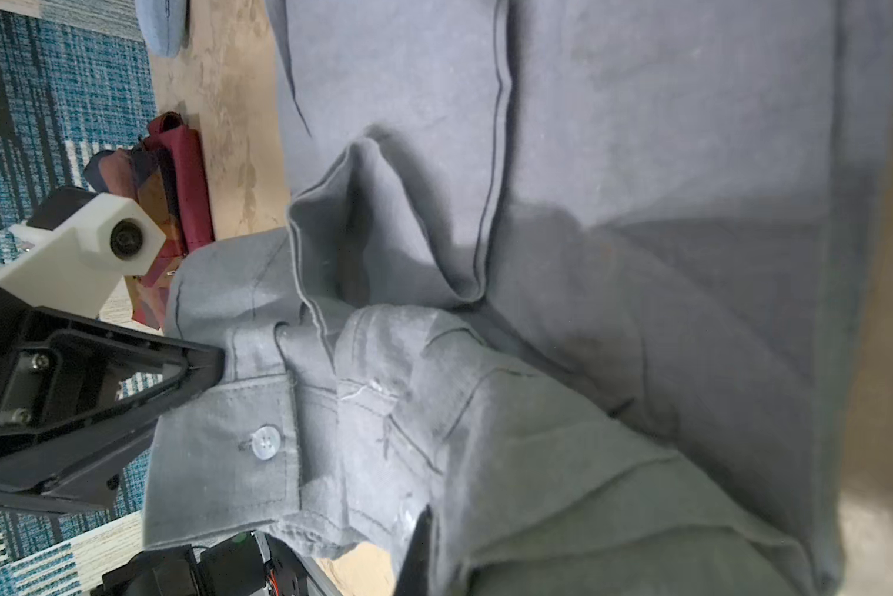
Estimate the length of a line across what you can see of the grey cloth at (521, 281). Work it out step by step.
Real size: about 23.4 cm
Opposite edges: (211, 247), (857, 319)
Apparent size = sqrt((857 - 211)^2 + (319 - 247)^2) = 650 px
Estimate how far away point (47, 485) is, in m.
0.157
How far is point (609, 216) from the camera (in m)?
0.109
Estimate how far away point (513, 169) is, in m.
0.126
